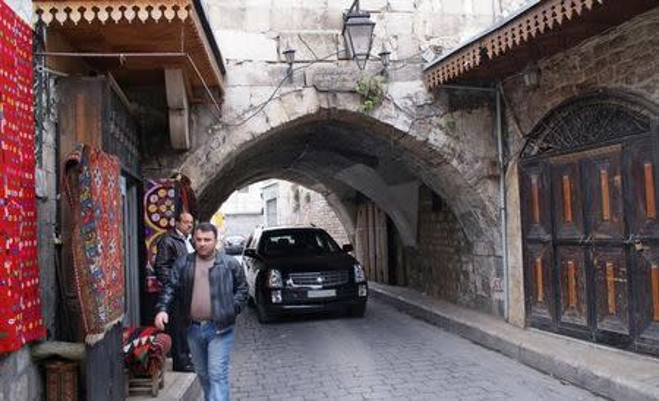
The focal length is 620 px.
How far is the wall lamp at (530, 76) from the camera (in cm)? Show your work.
Endpoints: (531, 61), (531, 88)
Actual size ≈ 31.9 cm
Size in pixels = 88 − 61 = 27 px
Distance = focal length × actual size ÷ size in pixels = 620 × 31.9 ÷ 27 = 732.5 cm
